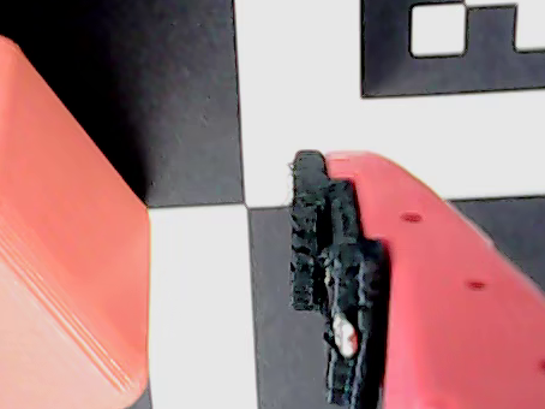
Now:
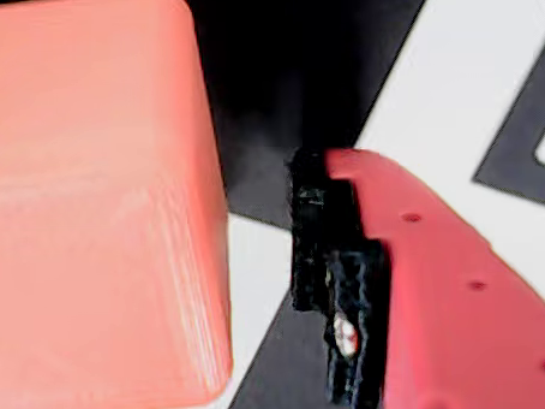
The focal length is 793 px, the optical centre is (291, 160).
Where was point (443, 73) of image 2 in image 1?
[292, 28]
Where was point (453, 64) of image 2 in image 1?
[296, 15]
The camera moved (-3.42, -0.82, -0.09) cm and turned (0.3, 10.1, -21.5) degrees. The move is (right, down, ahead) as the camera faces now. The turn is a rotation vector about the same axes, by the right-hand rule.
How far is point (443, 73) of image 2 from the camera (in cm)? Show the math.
Match in image 1: (292, 28)
Lens distortion: small
With the camera's turn undone = (292, 28) rotated by (-0.3, -10.1, 21.5) degrees = (203, 14)
Shift in x = 203 − 443 = -240 px
Pixels from centre = 203 − 291 = -88 px
Depth = (focal length × move right − pixels from centre × move ahead) ÷ shift = (793 × (-3.42) − (-88) × (-0.09)) ÷ (-240) = (-2712.06 − 7.92) ÷ (-240) = -2719.98 ÷ (-240) = 11.3 cm
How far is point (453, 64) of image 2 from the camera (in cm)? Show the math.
Match in image 1: (296, 15)
Lens distortion: small
With the camera's turn undone = (296, 15) rotated by (-0.3, -10.1, 21.5) degrees = (211, 4)
Shift in x = 211 − 453 = -242 px
Pixels from centre = 211 − 291 = -80 px
Depth = (focal length × move right − pixels from centre × move ahead) ÷ shift = (793 × (-3.42) − (-80) × (-0.09)) ÷ (-242) = (-2712.06 − 7.2) ÷ (-242) = -2719.26 ÷ (-242) = 11.2 cm
